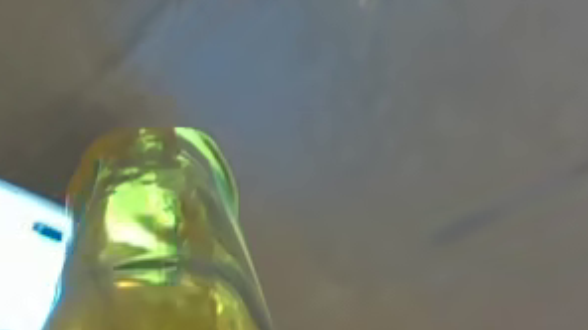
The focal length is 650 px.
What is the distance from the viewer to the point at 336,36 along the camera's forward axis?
0.245 metres

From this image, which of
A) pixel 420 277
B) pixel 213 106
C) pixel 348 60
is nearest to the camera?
pixel 348 60

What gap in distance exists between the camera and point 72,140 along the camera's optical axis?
306 mm

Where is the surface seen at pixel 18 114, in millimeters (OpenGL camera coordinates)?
(-139, 25, -307)

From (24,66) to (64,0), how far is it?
0.045 metres

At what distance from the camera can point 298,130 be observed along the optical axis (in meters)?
0.272

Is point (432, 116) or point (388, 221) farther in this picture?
point (388, 221)

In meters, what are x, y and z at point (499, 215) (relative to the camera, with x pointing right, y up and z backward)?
(0.077, -0.019, -0.269)

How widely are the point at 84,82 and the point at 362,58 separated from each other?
0.128 metres

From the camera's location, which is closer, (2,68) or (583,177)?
(583,177)

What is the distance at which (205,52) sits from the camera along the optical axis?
0.862 feet

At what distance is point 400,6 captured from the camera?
23.4cm

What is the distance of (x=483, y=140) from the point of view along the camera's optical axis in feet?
0.831

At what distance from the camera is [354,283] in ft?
1.012

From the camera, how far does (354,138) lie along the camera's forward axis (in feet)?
0.875

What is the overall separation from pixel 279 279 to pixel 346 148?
85mm

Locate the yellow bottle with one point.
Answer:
(151, 273)

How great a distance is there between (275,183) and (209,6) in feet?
0.276
